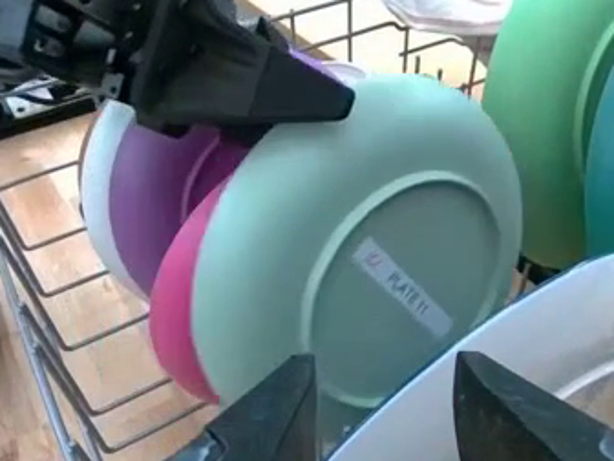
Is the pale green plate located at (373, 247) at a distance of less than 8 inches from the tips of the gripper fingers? yes
